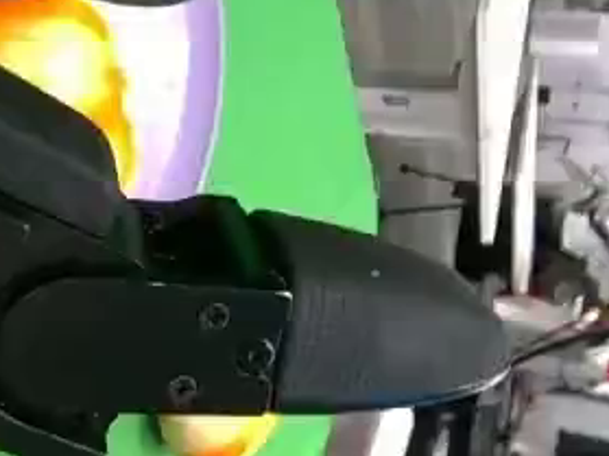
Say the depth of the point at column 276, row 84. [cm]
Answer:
approximately 57.6 centimeters
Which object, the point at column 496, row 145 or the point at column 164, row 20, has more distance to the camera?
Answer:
the point at column 496, row 145
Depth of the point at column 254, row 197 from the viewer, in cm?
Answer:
approximately 55.6 centimeters
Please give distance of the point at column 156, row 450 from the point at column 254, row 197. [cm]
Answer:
approximately 16.4 centimeters
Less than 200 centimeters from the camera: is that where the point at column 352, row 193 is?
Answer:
yes
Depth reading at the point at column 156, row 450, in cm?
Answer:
approximately 48.9 centimeters
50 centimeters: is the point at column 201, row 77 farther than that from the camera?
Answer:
no
